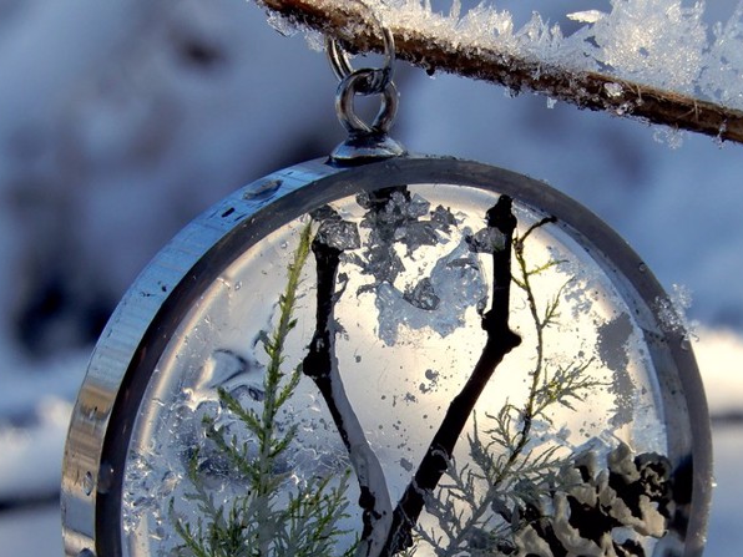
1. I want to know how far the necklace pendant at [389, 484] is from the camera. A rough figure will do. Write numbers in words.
Eleven centimetres
